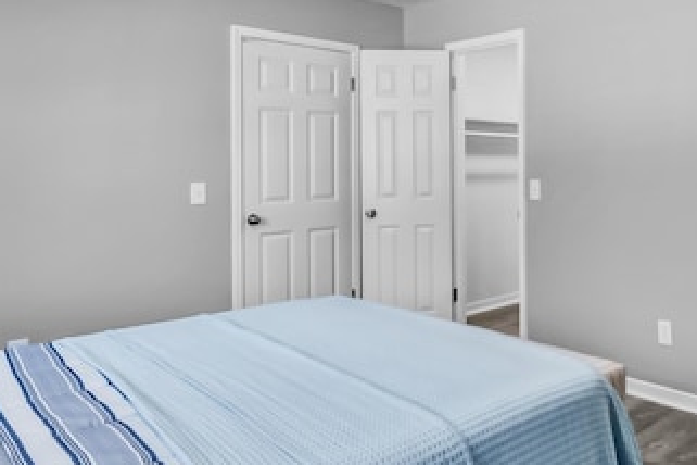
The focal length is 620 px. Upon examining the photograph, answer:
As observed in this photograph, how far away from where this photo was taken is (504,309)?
5262 millimetres

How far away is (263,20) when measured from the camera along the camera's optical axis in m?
3.80

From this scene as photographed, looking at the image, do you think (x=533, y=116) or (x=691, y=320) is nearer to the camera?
(x=691, y=320)

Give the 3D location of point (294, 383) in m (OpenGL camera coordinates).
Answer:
(-0.12, -0.38, -1.68)

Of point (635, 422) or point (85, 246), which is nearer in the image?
point (635, 422)

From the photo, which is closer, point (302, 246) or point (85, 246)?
point (85, 246)

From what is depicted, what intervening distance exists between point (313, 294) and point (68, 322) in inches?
50.6

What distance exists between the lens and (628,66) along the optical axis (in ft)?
9.87

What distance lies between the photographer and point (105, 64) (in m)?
3.37

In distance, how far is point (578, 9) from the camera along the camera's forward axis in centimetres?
323

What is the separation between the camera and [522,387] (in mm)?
1501

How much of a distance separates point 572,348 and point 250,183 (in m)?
2.11

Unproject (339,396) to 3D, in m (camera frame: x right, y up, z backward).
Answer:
(0.00, -0.39, -1.56)

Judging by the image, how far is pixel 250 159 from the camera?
3.81 meters

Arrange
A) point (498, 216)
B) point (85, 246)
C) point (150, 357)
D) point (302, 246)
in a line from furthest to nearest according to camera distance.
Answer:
point (498, 216) > point (302, 246) > point (85, 246) > point (150, 357)

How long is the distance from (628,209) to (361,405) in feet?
7.28

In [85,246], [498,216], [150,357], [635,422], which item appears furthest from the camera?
[498,216]

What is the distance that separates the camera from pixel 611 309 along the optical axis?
3.22 metres

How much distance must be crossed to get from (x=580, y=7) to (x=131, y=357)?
2.76 metres

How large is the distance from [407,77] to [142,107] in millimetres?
1593

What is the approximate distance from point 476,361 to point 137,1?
270cm

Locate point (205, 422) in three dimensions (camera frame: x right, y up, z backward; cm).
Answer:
(-29, -41, -150)

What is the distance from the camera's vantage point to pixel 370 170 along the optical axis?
4102 millimetres
